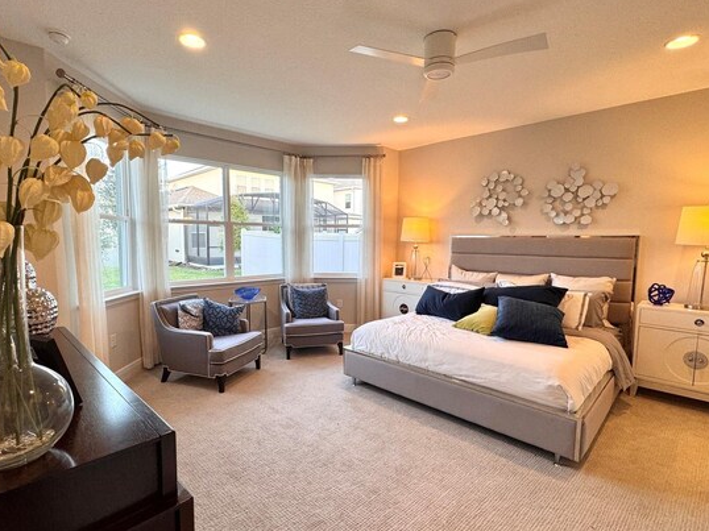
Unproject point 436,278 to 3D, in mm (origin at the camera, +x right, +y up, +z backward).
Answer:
(1085, -170, -4974)

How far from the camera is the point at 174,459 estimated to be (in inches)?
33.2

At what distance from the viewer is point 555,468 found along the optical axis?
2336mm

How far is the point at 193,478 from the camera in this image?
2.14 m

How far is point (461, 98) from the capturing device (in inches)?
127

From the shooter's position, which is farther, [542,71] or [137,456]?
[542,71]

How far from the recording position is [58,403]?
0.77m

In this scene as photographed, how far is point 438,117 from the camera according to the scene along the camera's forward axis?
3.81m

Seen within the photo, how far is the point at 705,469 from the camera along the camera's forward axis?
233 cm

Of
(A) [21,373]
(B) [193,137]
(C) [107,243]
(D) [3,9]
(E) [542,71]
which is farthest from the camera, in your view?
(B) [193,137]

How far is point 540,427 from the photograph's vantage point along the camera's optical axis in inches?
94.0

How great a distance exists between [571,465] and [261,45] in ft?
10.8

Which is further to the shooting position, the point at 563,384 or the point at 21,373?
the point at 563,384

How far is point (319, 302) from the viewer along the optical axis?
452 cm

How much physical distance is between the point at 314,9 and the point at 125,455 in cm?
216

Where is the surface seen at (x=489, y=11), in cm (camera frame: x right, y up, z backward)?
(73, 138, -200)

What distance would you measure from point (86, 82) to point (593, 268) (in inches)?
185

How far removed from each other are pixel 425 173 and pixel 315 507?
13.5 feet

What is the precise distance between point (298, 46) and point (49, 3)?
1.34m

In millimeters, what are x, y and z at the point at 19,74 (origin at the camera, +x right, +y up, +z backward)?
(-613, 349, -651)

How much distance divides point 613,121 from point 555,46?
164 cm

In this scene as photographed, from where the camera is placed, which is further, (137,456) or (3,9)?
(3,9)

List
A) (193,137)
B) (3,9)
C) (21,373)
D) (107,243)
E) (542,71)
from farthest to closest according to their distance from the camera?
(193,137), (107,243), (542,71), (3,9), (21,373)
